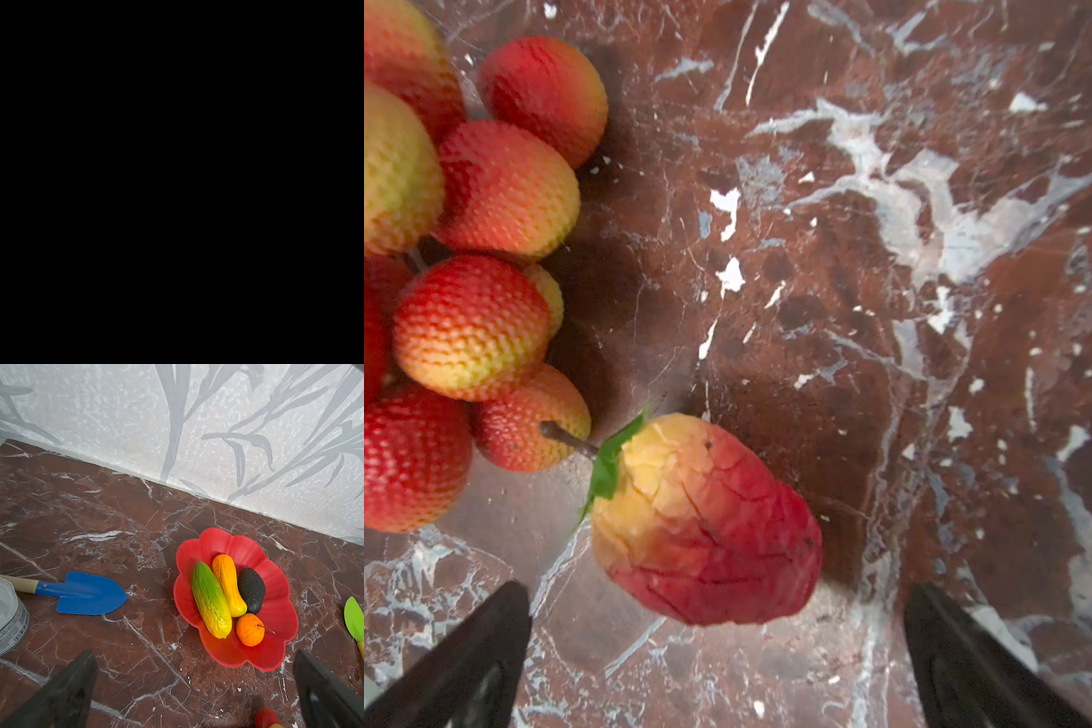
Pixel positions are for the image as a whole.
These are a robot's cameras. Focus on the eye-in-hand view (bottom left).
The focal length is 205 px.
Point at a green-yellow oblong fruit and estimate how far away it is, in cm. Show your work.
Pixel: (211, 603)
Endpoints: (197, 606), (223, 595)
Size in the image = sqrt((223 - 197)^2 + (606 - 595)^2) = 28 px
Actual size: about 4.8 cm
Depth = focal length * actual size / size in the image = 205 * 4.8 / 28 = 35.1 cm
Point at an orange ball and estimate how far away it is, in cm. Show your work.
Pixel: (250, 629)
Endpoints: (238, 637), (262, 621)
Size in the image = sqrt((262 - 238)^2 + (637 - 621)^2) = 29 px
Actual size: about 4.8 cm
Depth = focal length * actual size / size in the image = 205 * 4.8 / 29 = 33.9 cm
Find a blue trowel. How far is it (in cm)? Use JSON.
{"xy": [90, 593], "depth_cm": 31.7}
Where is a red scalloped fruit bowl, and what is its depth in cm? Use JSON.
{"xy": [279, 615], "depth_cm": 40.1}
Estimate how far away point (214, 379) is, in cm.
39.8
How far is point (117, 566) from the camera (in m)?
0.364
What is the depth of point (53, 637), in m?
0.276
